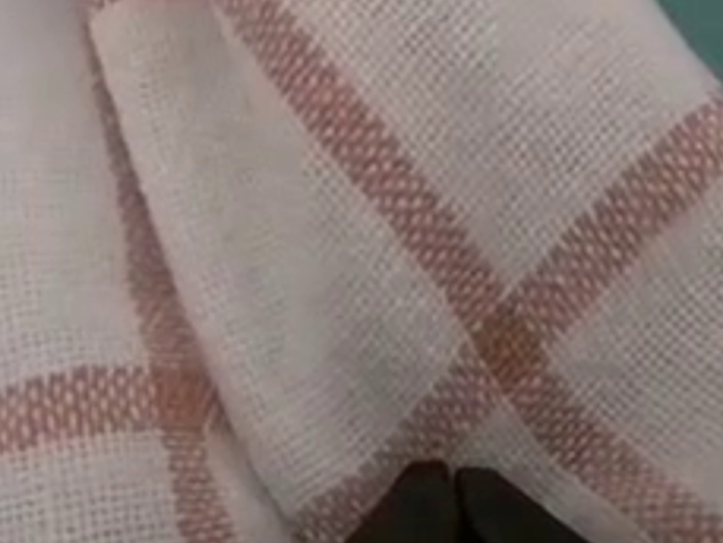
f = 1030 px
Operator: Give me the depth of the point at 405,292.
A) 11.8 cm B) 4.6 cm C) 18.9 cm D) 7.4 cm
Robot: A
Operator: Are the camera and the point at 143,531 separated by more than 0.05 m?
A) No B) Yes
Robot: B
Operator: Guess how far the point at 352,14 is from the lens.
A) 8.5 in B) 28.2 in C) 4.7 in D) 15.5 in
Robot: C
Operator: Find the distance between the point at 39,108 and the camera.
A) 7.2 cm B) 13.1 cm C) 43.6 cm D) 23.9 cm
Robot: B
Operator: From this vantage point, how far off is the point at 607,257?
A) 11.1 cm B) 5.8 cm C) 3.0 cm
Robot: A
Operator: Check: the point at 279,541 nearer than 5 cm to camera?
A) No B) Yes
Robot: A
